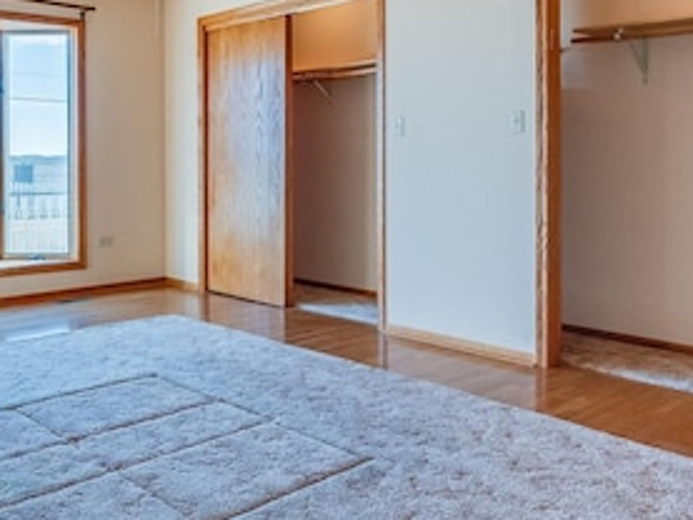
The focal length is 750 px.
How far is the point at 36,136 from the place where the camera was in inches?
237

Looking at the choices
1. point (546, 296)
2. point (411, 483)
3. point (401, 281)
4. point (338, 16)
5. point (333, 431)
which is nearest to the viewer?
point (411, 483)

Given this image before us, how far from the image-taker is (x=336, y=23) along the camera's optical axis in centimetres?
595

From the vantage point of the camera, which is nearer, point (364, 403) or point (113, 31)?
point (364, 403)

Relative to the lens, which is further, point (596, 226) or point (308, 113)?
point (308, 113)

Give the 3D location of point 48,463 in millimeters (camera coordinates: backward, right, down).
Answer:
(-2669, -1034, 690)

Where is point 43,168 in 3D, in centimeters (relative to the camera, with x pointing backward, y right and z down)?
(-609, -252, -77)

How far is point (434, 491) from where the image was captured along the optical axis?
2.49 meters

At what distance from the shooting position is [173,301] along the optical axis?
579 centimetres

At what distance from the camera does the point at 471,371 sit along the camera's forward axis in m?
3.93

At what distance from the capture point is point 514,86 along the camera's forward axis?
3.95 m

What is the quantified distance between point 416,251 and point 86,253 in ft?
9.87

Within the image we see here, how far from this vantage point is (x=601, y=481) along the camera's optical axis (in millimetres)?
2577

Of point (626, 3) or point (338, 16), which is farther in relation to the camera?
point (338, 16)

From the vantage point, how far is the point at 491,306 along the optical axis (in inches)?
167

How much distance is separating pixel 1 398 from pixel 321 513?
5.87 ft

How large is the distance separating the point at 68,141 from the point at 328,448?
4.27 meters

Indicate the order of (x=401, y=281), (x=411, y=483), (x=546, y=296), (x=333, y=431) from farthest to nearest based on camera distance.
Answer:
(x=401, y=281), (x=546, y=296), (x=333, y=431), (x=411, y=483)

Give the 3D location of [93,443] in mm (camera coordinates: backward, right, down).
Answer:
(-2852, -940, 665)

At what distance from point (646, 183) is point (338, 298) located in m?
2.47

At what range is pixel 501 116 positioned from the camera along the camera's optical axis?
4.02m

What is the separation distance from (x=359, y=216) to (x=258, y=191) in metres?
0.88

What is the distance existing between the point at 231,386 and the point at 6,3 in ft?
12.4
